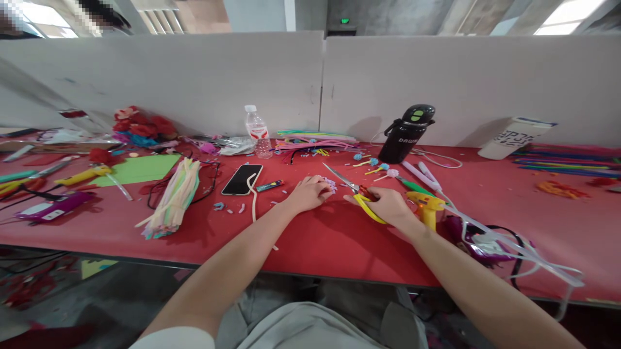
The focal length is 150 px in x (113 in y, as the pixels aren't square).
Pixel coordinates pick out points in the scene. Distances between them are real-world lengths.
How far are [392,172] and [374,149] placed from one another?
0.204 m

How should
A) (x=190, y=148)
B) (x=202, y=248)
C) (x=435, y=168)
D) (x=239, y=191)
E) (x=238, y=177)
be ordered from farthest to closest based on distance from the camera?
(x=190, y=148) → (x=435, y=168) → (x=238, y=177) → (x=239, y=191) → (x=202, y=248)

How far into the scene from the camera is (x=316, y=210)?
1.200ft

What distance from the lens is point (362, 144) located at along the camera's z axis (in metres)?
0.626

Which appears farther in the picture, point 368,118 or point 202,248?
point 368,118

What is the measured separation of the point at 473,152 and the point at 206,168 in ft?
3.399

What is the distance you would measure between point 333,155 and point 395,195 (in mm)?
337

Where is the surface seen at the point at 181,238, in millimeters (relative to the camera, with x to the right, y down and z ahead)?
(-264, 176, 312)

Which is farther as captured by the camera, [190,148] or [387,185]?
[190,148]

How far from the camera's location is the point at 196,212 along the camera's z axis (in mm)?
366

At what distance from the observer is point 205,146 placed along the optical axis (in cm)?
61.9

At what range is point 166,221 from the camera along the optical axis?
0.297 metres

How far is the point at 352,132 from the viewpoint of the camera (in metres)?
0.604

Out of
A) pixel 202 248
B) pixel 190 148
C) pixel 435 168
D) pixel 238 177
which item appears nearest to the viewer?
pixel 202 248

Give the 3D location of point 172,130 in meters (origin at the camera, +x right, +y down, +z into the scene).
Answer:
(-0.575, -0.248, 0.634)

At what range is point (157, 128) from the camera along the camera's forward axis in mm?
608

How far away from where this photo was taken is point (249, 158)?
1.865ft

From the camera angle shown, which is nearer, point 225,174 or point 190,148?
point 225,174

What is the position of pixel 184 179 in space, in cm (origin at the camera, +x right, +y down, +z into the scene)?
(-33.8, 1.9, 40.6)

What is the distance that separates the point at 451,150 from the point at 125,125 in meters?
1.291

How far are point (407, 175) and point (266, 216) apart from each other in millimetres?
458

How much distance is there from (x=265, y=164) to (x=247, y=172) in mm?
84

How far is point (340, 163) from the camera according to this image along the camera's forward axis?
0.536 metres
